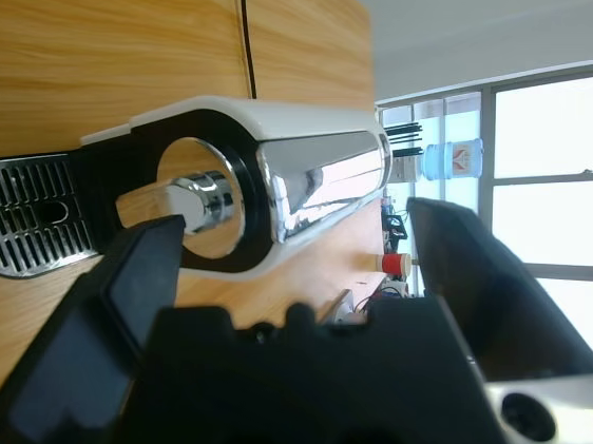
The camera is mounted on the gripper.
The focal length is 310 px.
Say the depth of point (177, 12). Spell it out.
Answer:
Thirty-five centimetres.
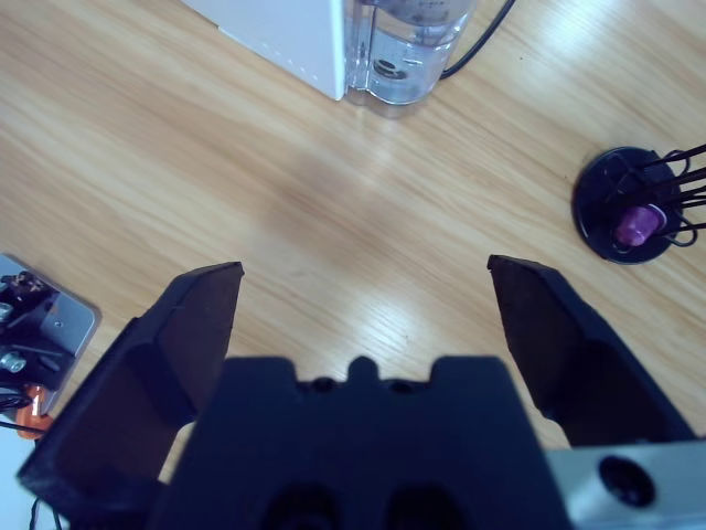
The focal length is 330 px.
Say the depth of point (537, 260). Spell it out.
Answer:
Thirty-one centimetres.
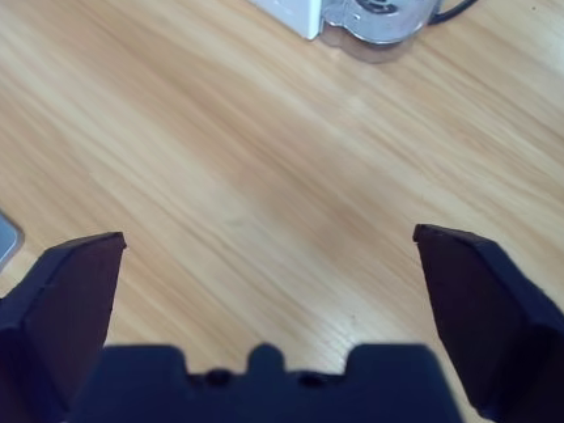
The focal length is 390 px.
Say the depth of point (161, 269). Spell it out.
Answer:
Thirty centimetres.
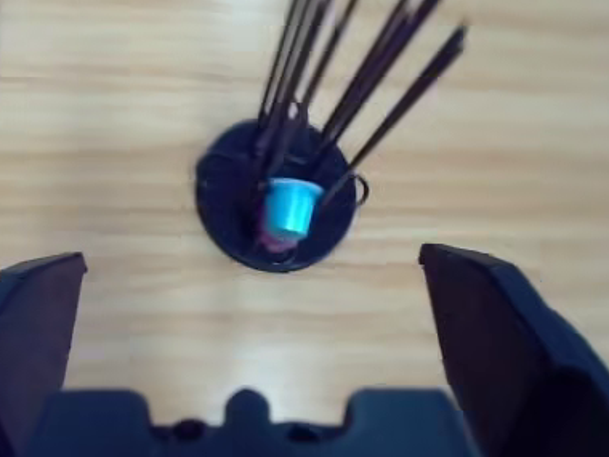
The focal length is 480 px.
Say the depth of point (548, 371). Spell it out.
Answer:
Eight centimetres.
